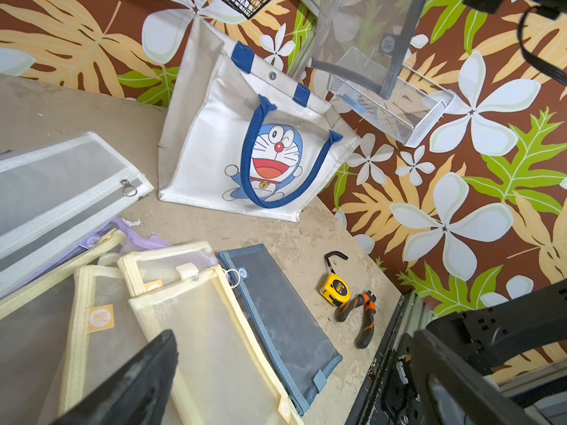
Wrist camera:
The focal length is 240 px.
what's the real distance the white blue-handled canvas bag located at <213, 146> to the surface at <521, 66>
663 mm
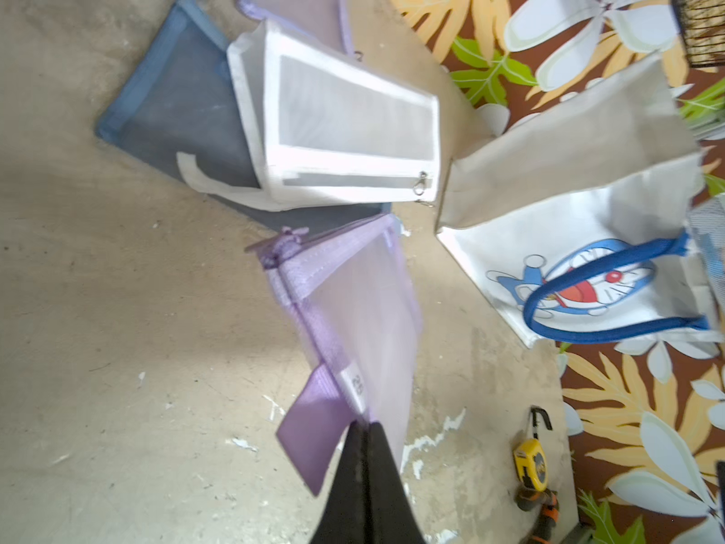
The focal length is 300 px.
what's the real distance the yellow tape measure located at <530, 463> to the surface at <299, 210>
435 mm
